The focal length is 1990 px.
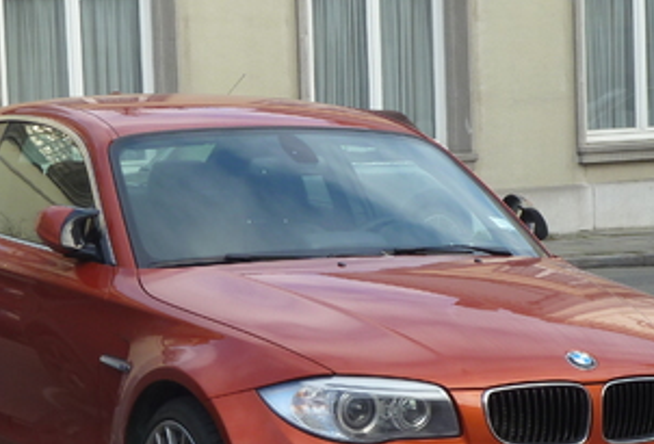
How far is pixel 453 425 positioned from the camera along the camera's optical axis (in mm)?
5358

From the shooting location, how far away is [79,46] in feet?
70.4

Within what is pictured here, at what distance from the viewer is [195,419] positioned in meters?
5.61

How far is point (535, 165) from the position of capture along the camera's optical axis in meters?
23.3

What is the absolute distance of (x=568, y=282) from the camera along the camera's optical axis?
21.2 ft

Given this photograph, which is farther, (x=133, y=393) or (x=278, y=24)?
(x=278, y=24)

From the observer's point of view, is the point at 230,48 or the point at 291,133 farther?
the point at 230,48

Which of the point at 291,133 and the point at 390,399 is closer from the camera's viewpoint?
the point at 390,399

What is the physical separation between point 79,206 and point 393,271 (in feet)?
3.70

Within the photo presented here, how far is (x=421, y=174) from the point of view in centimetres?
722

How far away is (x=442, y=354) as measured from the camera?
215 inches

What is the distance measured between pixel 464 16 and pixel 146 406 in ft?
56.9

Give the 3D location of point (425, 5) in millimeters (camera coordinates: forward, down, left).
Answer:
(23122, -2502, -1140)

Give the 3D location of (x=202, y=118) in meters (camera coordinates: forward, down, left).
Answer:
(7.11, -0.37, 0.44)

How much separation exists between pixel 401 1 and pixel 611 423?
58.2ft

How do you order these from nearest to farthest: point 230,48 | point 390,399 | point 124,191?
point 390,399 → point 124,191 → point 230,48

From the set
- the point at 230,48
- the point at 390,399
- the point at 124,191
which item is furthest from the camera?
the point at 230,48

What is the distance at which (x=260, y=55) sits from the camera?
22.0 meters

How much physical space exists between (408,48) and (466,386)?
17.9m

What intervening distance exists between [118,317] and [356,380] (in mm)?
1031

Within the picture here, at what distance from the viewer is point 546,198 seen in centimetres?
2320

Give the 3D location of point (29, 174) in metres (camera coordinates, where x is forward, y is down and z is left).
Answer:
(7.24, -0.17, 1.08)

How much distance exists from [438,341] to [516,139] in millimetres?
17790
